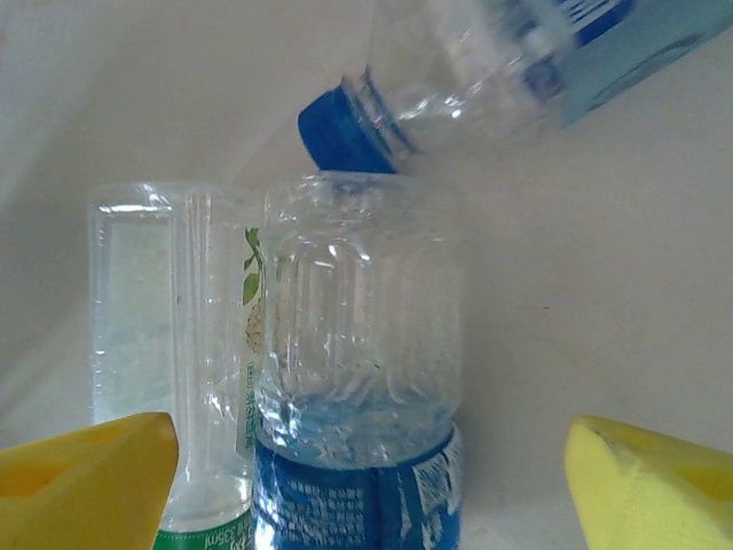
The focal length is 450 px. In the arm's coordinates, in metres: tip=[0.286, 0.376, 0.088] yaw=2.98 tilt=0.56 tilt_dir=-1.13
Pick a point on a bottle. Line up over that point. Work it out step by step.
Bottle: at (360, 455)
Going straight down, the gripper lands at: (398, 407)
Gap right in the picture ~ -0.007 m
Gap up in the picture ~ -0.011 m
Picture right, in the arm's axes = (cos(yaw), sin(yaw)) = (cos(2.98), sin(2.98)) = (-0.987, 0.161)
Picture up, in the arm's axes = (-sin(yaw), cos(yaw)) = (-0.161, -0.987)
Move = gap right * picture right + gap up * picture up = -0.007 * (-0.987, 0.161) + (-0.011) * (-0.161, -0.987) = (0.009, 0.010) m
New position = tip + move = (0.286, 0.376) + (0.009, 0.010) = (0.295, 0.386) m
Distance to move = sqrt(0.009**2 + 0.010**2) = 0.013 m
Lined up to begin with (within 0.02 m)? 0.013 < 0.02, so yes
